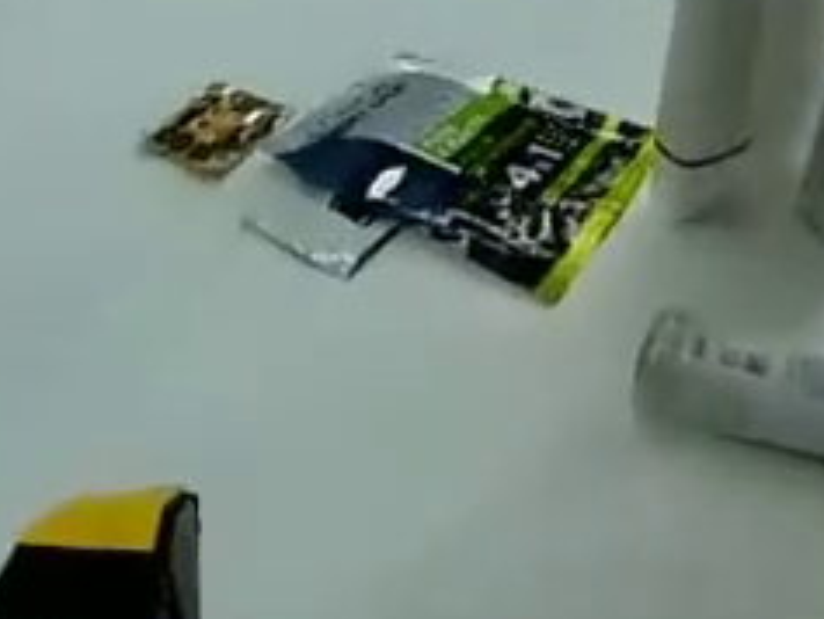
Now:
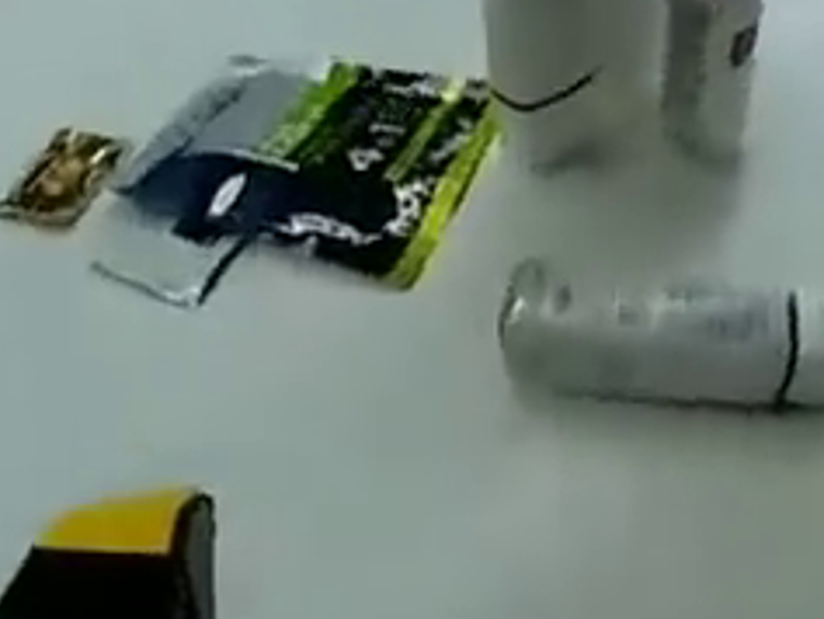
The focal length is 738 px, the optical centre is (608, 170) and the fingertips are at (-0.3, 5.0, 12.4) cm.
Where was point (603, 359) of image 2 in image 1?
[726, 405]
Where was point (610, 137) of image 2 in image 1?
[747, 201]
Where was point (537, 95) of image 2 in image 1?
[697, 155]
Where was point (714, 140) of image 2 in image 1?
out of view
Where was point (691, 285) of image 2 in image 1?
[811, 352]
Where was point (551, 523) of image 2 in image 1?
[651, 538]
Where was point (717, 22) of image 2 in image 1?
out of view
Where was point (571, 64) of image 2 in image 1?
[731, 132]
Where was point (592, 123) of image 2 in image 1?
[734, 185]
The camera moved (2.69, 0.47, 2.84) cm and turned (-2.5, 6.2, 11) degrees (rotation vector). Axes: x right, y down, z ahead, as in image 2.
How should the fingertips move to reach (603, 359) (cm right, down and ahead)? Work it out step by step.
Match in image 1: (726, 405)
Lens distortion: too large to triangulate
Estimated depth ≈ 20.1 cm
Right of the camera ≈ -0.2 cm
Down from the camera ≈ 5.3 cm
Offset = (right, down, depth) − fingertips = (-0.2, 5.3, 20.1) − (-0.3, 5.0, 12.4) = (0.1, 0.3, 7.7) cm
Is that point where the fingertips would close? no
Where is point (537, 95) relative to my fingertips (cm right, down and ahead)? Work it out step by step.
Match in image 1: (697, 155)
Lens distortion: small
Corrected for the turn = (697, 155) rotated by (2.5, -6.2, -11) degrees = (610, 114)
Parallax in x = 610 − 537 = 73 px
Pixels from centre = 610 − 608 = 2 px
Depth = (focal length × move right − pixels from centre × move ahead) ÷ parallax = (738 × 2.69 − 2 × 2.84) ÷ 73 = (1985.22 − 5.68) ÷ 73 = 1979.54 ÷ 73 = 27.1 cm
Right of the camera = (x − centre x) × depth ÷ focal length = (537 − 608) × 27.1 ÷ 738 = -2.6 cm
Down from the camera = (y − centre y) × depth ÷ focal length = (95 − 170) × 27.1 ÷ 738 = -2.8 cm
Offset = (right, down, depth) − fingertips = (-2.6, -2.8, 27.1) − (-0.3, 5.0, 12.4) = (-2.3, -7.8, 14.7) cm
Is that point where the fingertips would close? no
